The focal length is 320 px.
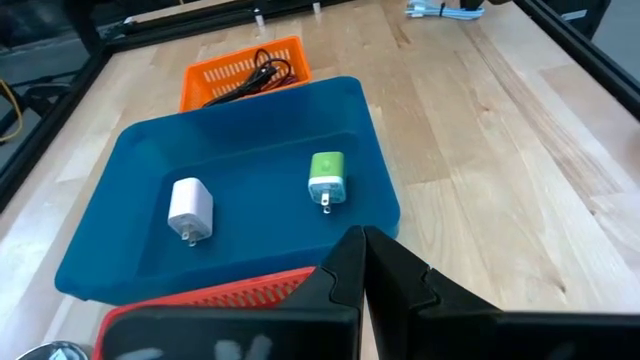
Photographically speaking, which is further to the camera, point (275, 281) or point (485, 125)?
point (485, 125)

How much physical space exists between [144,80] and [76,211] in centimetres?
27.1

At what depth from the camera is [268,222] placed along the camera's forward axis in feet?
1.02

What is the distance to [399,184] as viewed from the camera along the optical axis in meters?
0.31

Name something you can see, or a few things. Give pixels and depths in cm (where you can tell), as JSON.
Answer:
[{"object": "black cable", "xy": [254, 73]}, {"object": "white block", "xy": [190, 208], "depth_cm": 28.4}]

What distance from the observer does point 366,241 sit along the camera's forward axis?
90mm

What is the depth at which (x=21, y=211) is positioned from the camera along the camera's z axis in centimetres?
38.8

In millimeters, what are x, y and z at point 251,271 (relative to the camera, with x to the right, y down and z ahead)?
(-50, 61, 225)

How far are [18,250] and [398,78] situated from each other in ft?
1.58

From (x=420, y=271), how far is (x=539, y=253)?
23.0 cm

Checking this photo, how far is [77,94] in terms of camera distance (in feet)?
1.76

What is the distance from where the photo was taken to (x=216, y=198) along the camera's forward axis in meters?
0.34

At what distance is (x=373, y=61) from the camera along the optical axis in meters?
0.45

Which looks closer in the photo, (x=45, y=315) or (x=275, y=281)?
(x=275, y=281)

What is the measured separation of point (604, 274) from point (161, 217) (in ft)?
1.27

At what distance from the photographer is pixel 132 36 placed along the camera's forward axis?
63.7 cm

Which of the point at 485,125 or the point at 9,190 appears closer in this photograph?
the point at 485,125

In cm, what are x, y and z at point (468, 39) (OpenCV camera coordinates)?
(20.2, -20.1, 44.7)
